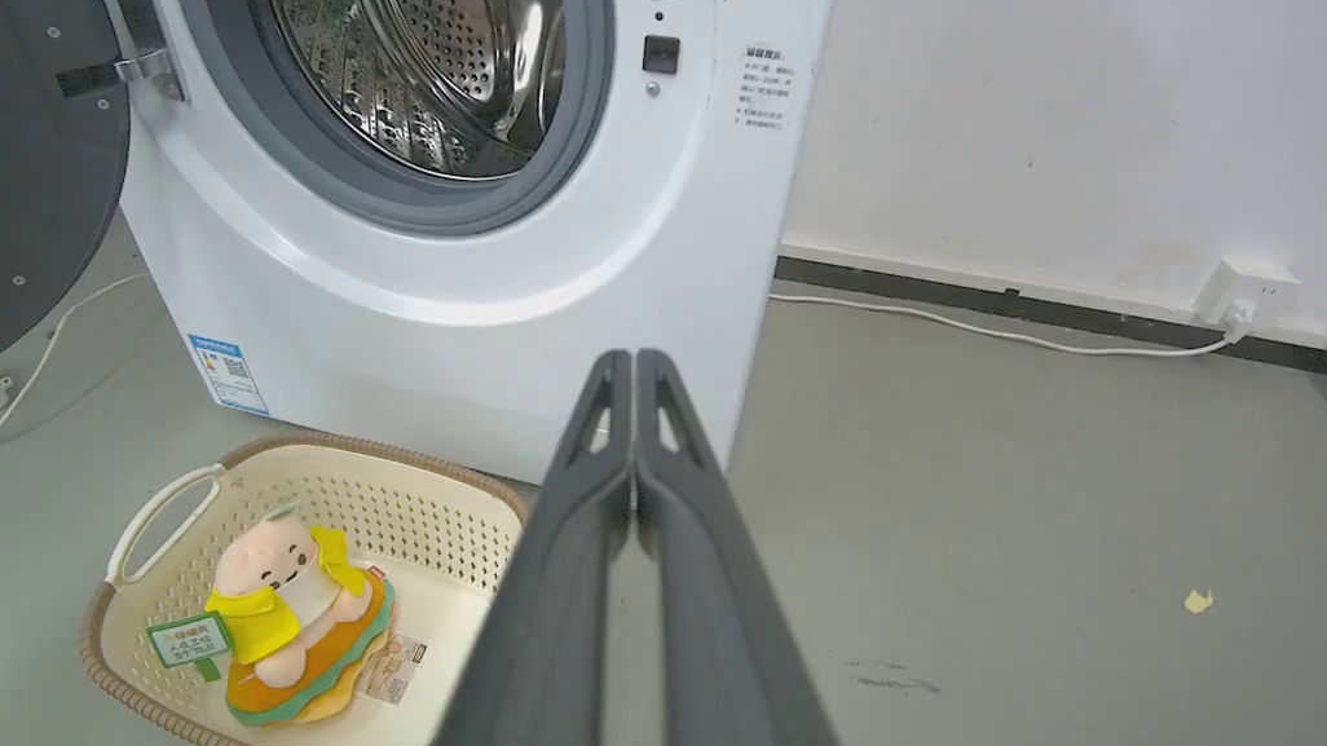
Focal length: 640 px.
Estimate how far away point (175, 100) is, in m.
0.524
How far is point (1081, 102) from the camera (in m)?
0.787
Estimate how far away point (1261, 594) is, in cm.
62.6
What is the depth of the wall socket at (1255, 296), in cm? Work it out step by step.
Actual span ≈ 11.3 cm
Edge pixels: (1205, 285), (1293, 305)
Span in pixels = √((1293 - 1205)² + (305 - 285)²) = 90 px
Distance = focal length · actual span / span in pixels = 640 · 11.3 / 90 = 80.4 cm
